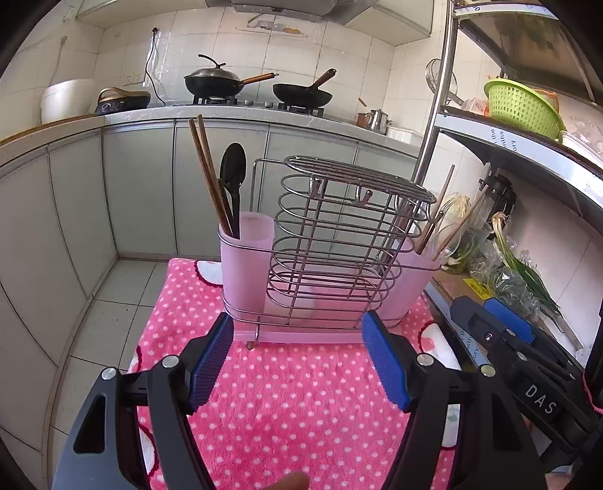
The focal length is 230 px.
(1) Depth comparison between pixel (319, 236) and pixel (301, 130): which is farther?
Solution: pixel (319, 236)
(2) Where in the image can you see a pink dotted cloth?
Solution: (286, 396)
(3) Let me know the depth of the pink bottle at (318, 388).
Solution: pink bottle not visible
(4) what is distance of pixel (323, 317) to the camera
Solution: 313 millimeters
